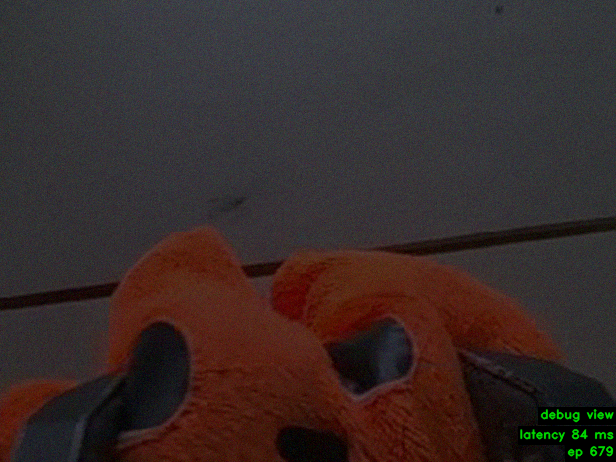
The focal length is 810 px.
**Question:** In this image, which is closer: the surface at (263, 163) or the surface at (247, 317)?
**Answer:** the surface at (247, 317)

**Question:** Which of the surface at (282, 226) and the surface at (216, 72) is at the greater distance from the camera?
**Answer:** the surface at (216, 72)

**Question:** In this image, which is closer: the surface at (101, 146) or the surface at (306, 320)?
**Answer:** the surface at (306, 320)

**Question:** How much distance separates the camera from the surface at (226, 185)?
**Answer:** 5.9 inches

